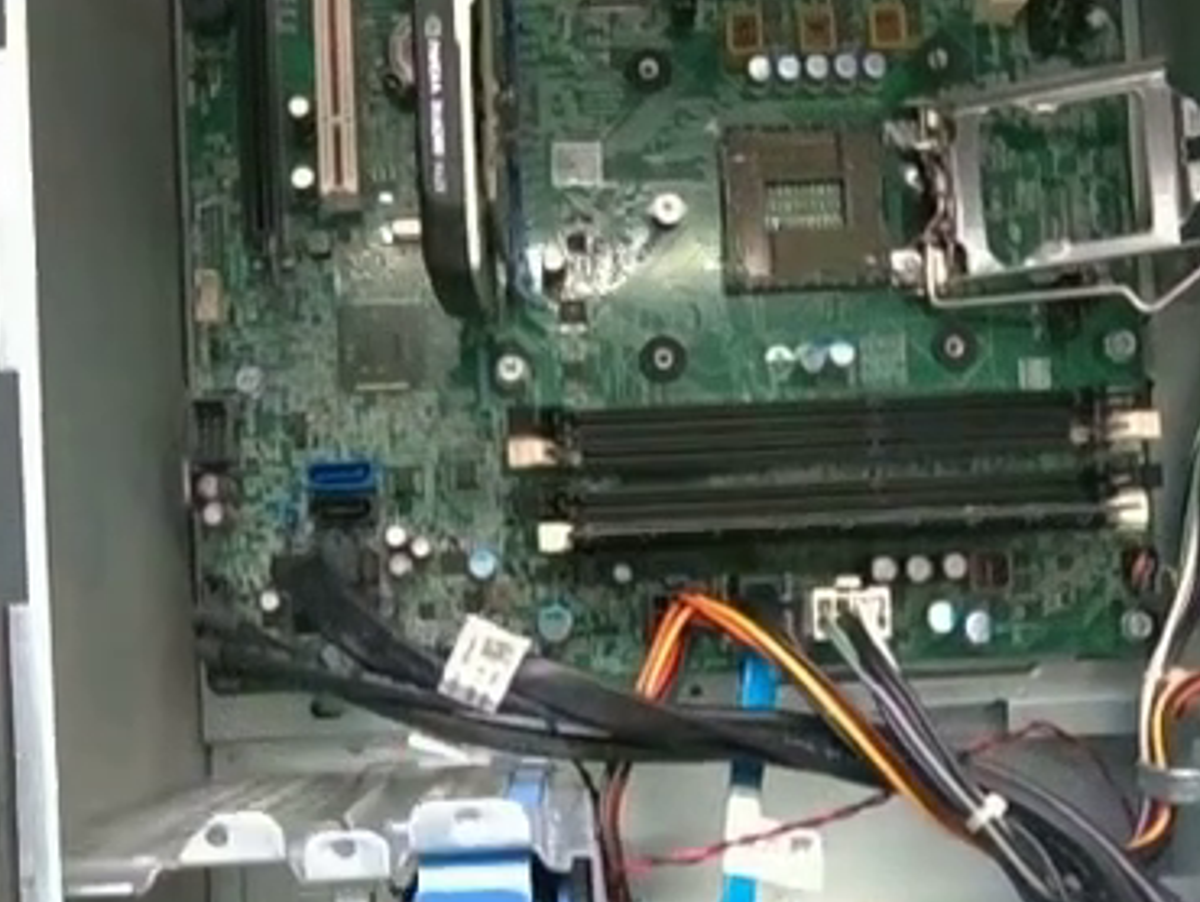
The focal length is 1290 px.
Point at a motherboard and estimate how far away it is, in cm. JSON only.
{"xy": [698, 183], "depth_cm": 33.0}
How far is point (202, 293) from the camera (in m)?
0.324
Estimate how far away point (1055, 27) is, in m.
0.331
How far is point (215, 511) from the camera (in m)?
0.316
